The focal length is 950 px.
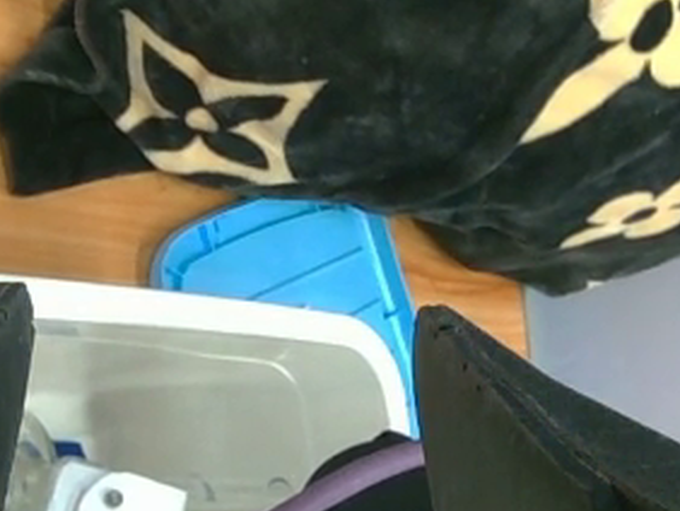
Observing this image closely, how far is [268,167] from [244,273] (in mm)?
86

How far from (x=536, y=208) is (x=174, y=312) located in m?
0.329

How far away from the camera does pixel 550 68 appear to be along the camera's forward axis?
0.508 m

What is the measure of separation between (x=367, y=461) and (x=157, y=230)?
1.061 feet

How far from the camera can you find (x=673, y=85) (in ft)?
1.889

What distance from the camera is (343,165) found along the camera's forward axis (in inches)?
22.22

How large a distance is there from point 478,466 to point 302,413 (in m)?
0.356

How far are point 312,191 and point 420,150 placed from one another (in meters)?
0.088

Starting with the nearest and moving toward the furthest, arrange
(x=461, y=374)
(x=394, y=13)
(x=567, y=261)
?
(x=461, y=374) → (x=394, y=13) → (x=567, y=261)

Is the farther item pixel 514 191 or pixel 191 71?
pixel 514 191

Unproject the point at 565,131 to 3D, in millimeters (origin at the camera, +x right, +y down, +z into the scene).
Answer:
(130, -73, 565)

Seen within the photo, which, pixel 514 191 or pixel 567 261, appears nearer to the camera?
pixel 514 191

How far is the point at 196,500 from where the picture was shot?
42.6 centimetres

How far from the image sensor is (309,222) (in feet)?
2.245

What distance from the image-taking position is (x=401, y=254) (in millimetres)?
783

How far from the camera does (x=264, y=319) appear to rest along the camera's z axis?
15.12 inches

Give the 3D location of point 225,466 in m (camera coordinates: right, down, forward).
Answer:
(-0.060, 0.108, 0.489)

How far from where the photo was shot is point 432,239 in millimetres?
806

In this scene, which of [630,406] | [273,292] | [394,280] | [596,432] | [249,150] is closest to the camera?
[596,432]

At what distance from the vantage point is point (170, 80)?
0.531m

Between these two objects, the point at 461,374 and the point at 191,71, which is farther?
the point at 191,71

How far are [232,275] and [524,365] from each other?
507 mm

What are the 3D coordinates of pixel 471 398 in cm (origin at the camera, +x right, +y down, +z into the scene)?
(1.5, 1.7, 11.6)
